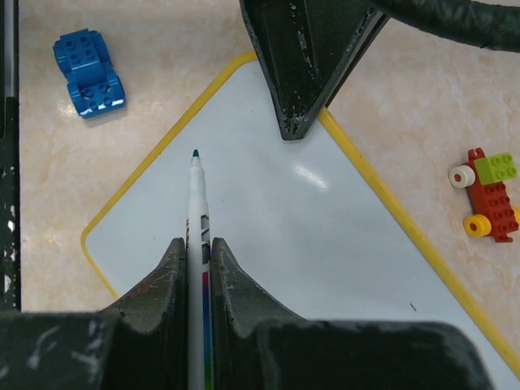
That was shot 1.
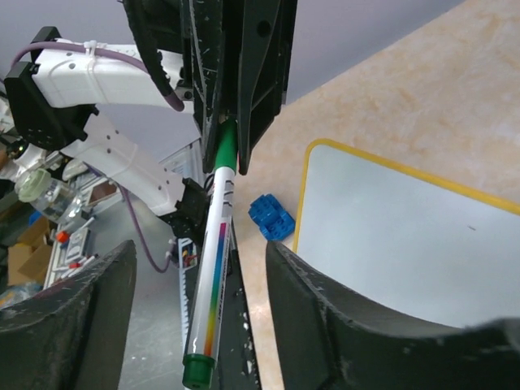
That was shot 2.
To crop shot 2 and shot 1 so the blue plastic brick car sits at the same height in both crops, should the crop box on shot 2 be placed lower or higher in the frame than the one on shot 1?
lower
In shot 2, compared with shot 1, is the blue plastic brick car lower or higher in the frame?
lower
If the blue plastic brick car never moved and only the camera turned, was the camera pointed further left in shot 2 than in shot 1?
yes
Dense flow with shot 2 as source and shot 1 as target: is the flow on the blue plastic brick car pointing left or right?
left
